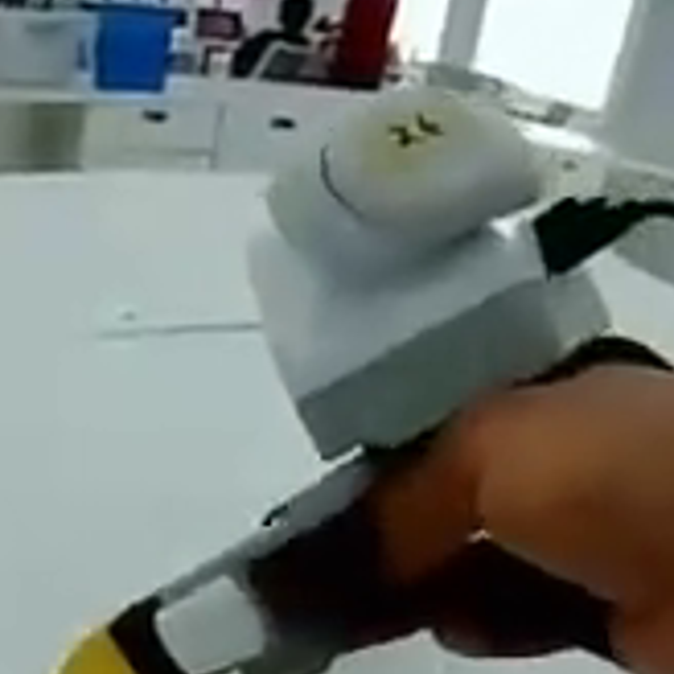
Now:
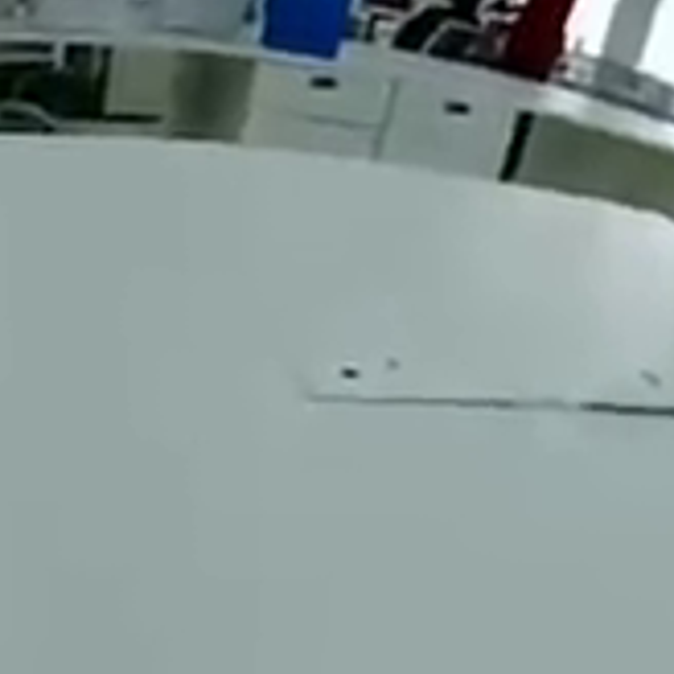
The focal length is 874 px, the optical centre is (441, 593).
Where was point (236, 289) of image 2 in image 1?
[50, 272]
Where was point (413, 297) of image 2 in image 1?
[203, 262]
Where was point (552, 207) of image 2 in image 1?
hidden
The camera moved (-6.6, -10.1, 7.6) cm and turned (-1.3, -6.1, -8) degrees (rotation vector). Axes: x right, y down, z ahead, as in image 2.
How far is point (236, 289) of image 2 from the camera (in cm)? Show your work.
Match in image 1: (50, 272)
Lens distortion: too large to triangulate
Depth ≈ 56.6 cm
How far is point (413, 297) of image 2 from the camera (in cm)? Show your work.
Match in image 1: (203, 262)
Lens distortion: too large to triangulate
Depth ≈ 63.4 cm
